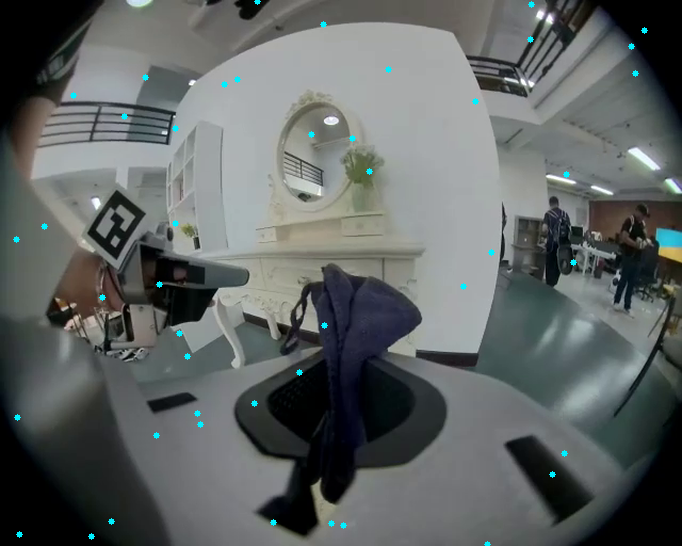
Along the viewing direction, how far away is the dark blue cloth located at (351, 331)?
0.092m.

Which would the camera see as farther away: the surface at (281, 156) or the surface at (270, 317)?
The surface at (270, 317).

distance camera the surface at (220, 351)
0.996m.

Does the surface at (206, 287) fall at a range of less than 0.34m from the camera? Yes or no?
Yes.

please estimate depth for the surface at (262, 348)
1.075m.

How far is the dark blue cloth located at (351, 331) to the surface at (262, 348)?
1.296m.

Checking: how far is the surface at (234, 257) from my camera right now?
0.554m.

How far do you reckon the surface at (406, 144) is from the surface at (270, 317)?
1.346m.

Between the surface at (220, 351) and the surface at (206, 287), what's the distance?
1.345m.

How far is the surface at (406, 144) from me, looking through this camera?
0.592m.

